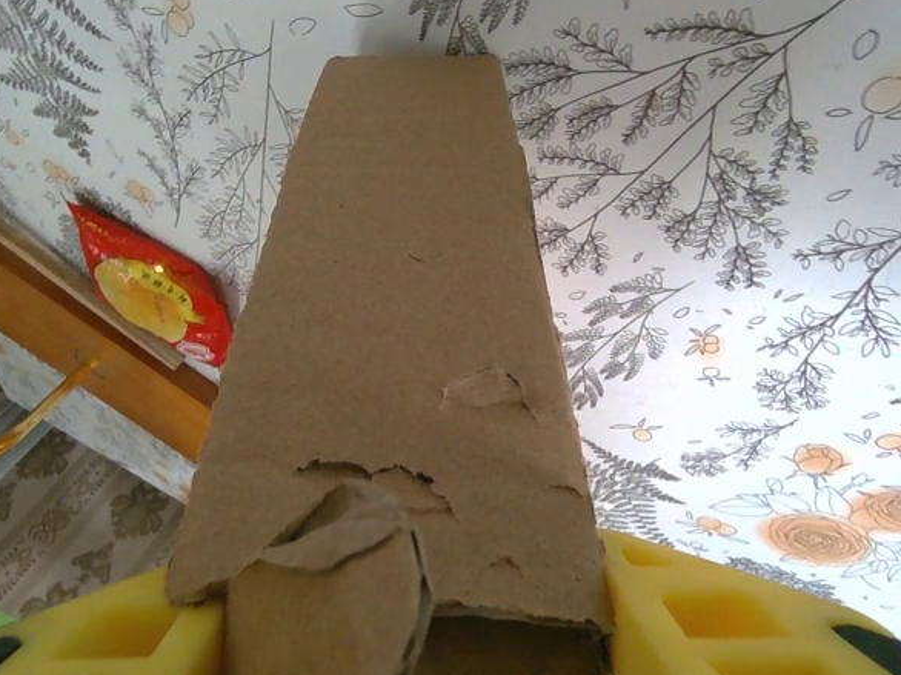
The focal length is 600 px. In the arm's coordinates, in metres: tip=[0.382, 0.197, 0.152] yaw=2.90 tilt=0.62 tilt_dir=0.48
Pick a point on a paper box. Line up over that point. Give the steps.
Paper box: pixel (395, 368)
Where the gripper would land: (635, 144)
Gap right in the picture: about -0.011 m
Gap up in the picture: about 0.025 m (as if seen from straight overhead; perspective puts the point's pixel below the landing spot)
Picture right, in the arm's axes = (cos(yaw), sin(yaw)) = (cos(2.90), sin(2.90)) = (-0.971, 0.239)
Picture up, in the arm's axes = (-sin(yaw), cos(yaw)) = (-0.239, -0.971)
Move = gap right * picture right + gap up * picture up = -0.011 * (-0.971, 0.239) + 0.025 * (-0.239, -0.971) = (0.005, -0.027) m
Goal = tip + move = (0.382, 0.197) + (0.005, -0.027) = (0.387, 0.170) m
Length of the move = sqrt(0.005^2 + (-0.027)^2) = 0.027 m
Lined up before the move (within 0.02 m)? 0.027 >= 0.02, so no
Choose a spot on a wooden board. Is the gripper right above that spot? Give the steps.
Wooden board: pixel (169, 402)
Where the gripper would land: (635, 144)
Gap right in the picture: about -0.259 m
Gap up in the picture: about -0.251 m
Picture right, in the arm's axes = (cos(yaw), sin(yaw)) = (cos(2.90), sin(2.90)) = (-0.971, 0.239)
Picture up, in the arm's axes = (-sin(yaw), cos(yaw)) = (-0.239, -0.971)
Move = gap right * picture right + gap up * picture up = -0.259 * (-0.971, 0.239) + (-0.251) * (-0.239, -0.971) = (0.311, 0.182) m
Goal = tip + move = (0.382, 0.197) + (0.311, 0.182) = (0.693, 0.379) m
Length of the move = sqrt(0.311^2 + 0.182^2) = 0.360 m
Lined up (within 0.02 m)? 0.360 >= 0.02, so no
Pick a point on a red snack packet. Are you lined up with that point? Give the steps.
Red snack packet: pixel (152, 283)
Where the gripper would land: (635, 144)
Gap right in the picture: about -0.226 m
Gap up in the picture: about -0.129 m
Picture right, in the arm's axes = (cos(yaw), sin(yaw)) = (cos(2.90), sin(2.90)) = (-0.971, 0.239)
Picture up, in the arm's axes = (-sin(yaw), cos(yaw)) = (-0.239, -0.971)
Move = gap right * picture right + gap up * picture up = -0.226 * (-0.971, 0.239) + (-0.129) * (-0.239, -0.971) = (0.250, 0.071) m
Goal = tip + move = (0.382, 0.197) + (0.250, 0.071) = (0.632, 0.268) m
Length of the move = sqrt(0.250^2 + 0.071^2) = 0.260 m
Lined up (within 0.02 m)? 0.260 >= 0.02, so no
